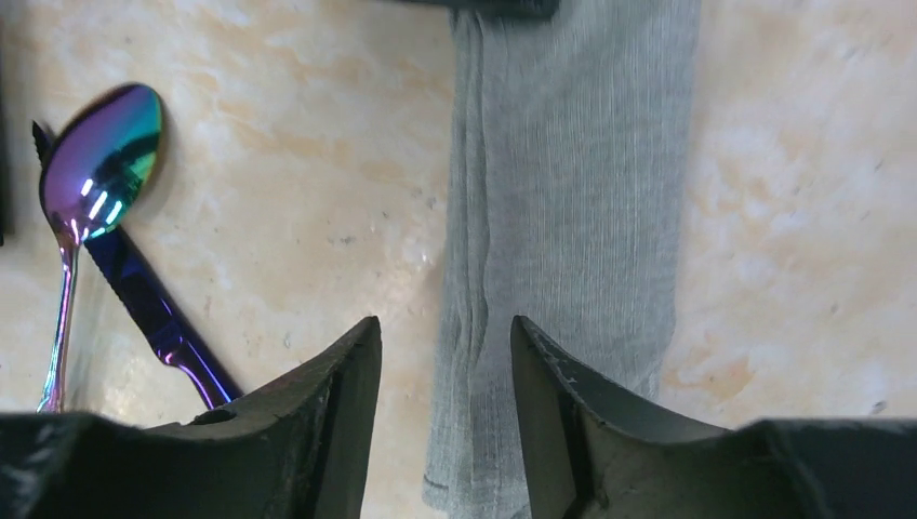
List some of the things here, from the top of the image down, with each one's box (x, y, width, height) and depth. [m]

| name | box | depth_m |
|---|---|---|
| gray cloth | [424, 0, 276, 519] | 0.177 |
| iridescent metal spoon | [38, 83, 125, 329] | 0.183 |
| iridescent metal knife | [32, 122, 211, 287] | 0.205 |

